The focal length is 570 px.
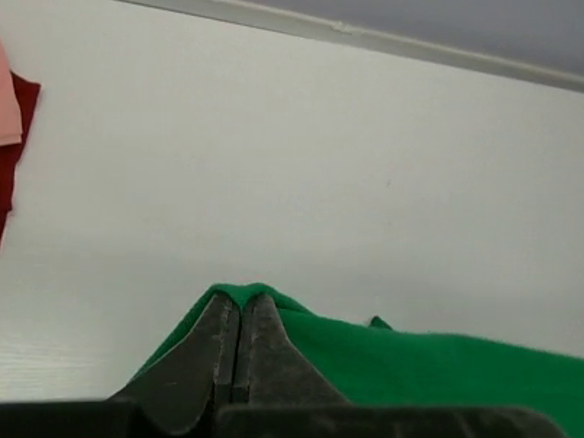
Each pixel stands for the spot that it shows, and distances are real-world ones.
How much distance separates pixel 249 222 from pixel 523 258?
36.1 centimetres

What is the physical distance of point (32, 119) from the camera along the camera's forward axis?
1.881 ft

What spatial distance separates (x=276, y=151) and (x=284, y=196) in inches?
2.20

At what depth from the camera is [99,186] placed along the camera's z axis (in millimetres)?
574

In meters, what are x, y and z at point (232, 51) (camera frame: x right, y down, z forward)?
(-0.072, -0.201, 0.687)

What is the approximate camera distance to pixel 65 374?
1.650ft

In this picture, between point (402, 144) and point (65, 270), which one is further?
point (402, 144)

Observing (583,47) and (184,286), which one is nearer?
(184,286)

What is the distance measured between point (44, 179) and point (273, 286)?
257 millimetres

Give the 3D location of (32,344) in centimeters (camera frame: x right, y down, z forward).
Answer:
(-23.7, 11.4, 50.2)

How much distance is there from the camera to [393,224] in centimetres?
67.8

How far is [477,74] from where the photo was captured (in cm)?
81.4

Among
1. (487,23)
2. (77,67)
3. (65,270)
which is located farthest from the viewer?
(487,23)

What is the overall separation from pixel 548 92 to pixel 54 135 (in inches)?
27.16

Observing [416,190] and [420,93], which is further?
[420,93]

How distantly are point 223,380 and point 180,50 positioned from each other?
0.629 meters

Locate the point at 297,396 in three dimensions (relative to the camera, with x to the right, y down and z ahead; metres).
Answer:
(0.001, 0.025, 0.079)

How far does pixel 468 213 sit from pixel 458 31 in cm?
26.1

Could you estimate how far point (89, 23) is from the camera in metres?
0.634

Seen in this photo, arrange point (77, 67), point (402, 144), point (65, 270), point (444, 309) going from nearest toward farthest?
point (65, 270), point (77, 67), point (444, 309), point (402, 144)

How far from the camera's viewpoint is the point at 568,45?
83.0 centimetres

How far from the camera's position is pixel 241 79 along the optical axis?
2.220 ft

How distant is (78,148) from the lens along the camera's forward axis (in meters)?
0.579
